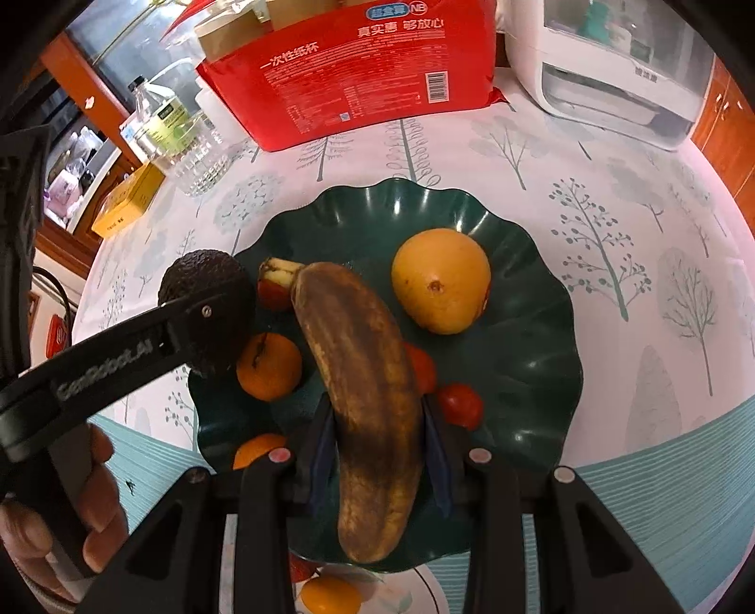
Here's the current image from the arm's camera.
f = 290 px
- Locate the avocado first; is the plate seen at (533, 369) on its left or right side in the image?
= right
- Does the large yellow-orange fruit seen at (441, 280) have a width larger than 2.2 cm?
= yep
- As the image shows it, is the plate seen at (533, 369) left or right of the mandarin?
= right
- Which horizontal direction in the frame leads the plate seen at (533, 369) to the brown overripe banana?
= left
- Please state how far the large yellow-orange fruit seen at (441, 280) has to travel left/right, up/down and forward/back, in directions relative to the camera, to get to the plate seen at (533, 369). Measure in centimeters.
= 5.4 right / 4.3 down / 0.9 forward
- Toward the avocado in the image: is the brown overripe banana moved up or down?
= up
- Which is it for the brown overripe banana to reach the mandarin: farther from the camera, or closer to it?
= farther
